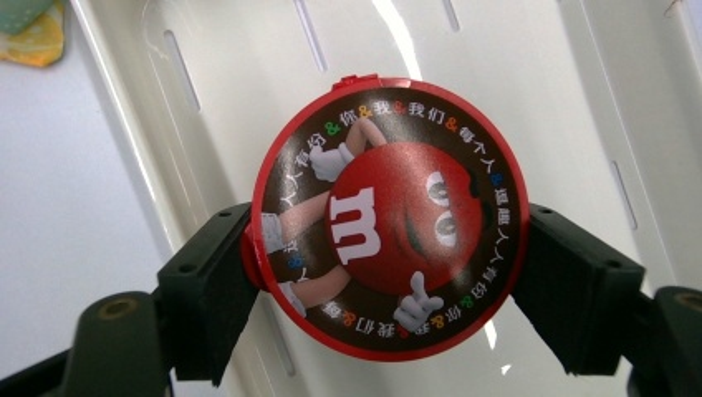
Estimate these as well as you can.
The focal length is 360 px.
[INFO] Distance (the tub near (389, 217), the tray near (530, 90)): 0.13 metres
[INFO] the tray near (530, 90) z distance from camera: 0.17 metres
[INFO] width of the tub near (389, 217) in scene: 0.06 metres
